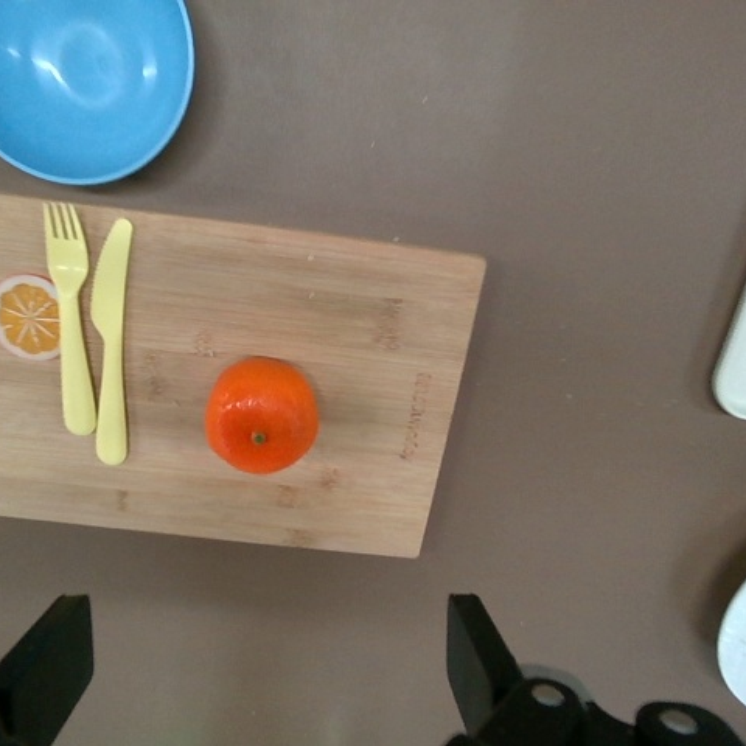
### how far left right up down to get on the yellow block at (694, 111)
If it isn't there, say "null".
null

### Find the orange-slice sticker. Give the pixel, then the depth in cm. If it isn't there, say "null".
(24, 316), 40.2 centimetres

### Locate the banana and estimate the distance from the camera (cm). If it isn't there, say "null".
null

